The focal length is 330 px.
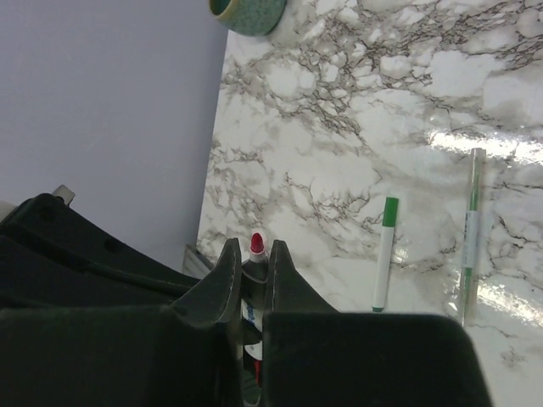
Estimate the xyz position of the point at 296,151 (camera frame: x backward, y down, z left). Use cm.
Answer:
(-46.6, -7.5, -3.2)

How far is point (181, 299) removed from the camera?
0.085 m

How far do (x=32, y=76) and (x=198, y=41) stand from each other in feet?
0.927

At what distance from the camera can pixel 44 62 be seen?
50.2 cm

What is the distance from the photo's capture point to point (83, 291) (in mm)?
145

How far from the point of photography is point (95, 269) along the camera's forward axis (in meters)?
0.154

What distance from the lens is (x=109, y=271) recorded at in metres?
0.155

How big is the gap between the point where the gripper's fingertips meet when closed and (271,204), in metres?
0.361

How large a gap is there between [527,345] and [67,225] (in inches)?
12.74

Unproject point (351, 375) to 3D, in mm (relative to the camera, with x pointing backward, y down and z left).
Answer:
(-31, 16, -7)

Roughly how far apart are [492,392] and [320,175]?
27.7 cm

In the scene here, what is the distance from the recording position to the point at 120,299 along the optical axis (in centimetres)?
14.7

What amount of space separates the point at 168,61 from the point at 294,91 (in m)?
0.281

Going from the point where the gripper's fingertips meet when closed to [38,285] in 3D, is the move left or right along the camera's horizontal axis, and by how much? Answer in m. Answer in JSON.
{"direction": "left", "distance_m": 0.092}

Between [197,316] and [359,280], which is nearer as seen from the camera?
[197,316]

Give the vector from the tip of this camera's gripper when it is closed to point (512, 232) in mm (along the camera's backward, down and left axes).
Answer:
(-112, 2, -196)

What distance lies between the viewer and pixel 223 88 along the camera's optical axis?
0.630m

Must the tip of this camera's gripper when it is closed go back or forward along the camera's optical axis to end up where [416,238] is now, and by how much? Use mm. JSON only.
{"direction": "forward", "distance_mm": 176}

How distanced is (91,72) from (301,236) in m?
0.436

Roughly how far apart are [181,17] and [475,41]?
0.503m

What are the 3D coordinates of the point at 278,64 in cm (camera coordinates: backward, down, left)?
(-50.0, -21.2, -0.7)

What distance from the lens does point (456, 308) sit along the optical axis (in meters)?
0.294

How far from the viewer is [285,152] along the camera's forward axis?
19.09 inches

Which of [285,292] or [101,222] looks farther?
[101,222]

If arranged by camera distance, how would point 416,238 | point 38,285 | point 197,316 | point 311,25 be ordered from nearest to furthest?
point 197,316 < point 38,285 < point 416,238 < point 311,25

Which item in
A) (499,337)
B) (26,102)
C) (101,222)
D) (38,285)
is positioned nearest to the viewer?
(38,285)

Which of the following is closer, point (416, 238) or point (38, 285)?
point (38, 285)
